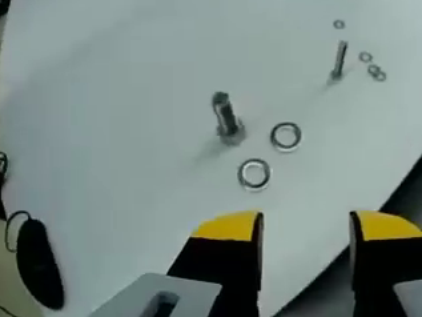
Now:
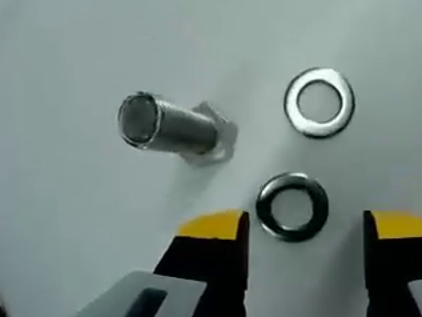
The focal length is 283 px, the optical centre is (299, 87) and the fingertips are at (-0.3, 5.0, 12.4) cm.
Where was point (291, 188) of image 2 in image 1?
[258, 162]
